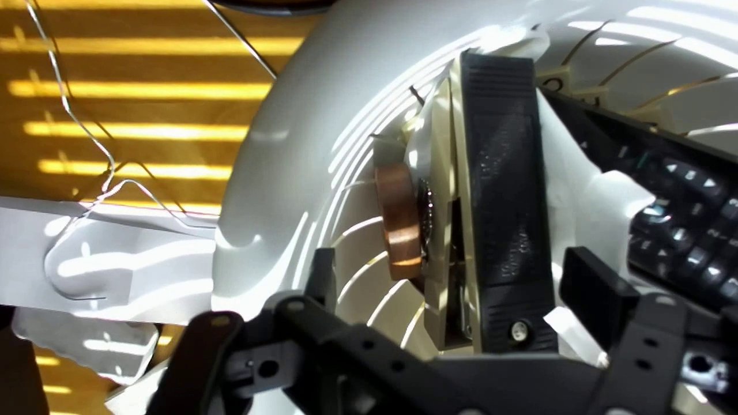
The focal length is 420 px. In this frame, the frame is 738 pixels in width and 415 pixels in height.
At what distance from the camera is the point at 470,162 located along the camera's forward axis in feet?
0.57

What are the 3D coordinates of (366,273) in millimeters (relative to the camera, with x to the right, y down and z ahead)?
(-3, 36, 238)

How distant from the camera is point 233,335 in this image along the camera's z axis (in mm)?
102

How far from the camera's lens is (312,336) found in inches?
3.92

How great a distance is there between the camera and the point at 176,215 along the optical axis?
31.0 cm

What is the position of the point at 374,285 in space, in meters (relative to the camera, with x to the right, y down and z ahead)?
(0.001, 0.043, 0.242)

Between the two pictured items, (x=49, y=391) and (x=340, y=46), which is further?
(x=49, y=391)

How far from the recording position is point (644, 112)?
218 millimetres

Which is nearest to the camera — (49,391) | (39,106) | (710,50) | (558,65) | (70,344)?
(710,50)

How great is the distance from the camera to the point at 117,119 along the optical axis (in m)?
0.30

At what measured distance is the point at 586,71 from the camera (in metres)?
0.22

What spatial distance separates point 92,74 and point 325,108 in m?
0.25

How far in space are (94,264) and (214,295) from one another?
23.2cm

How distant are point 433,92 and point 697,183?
11.7 cm

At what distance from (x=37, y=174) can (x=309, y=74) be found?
0.999 feet

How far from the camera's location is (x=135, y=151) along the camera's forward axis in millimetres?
302

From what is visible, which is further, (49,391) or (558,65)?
(49,391)
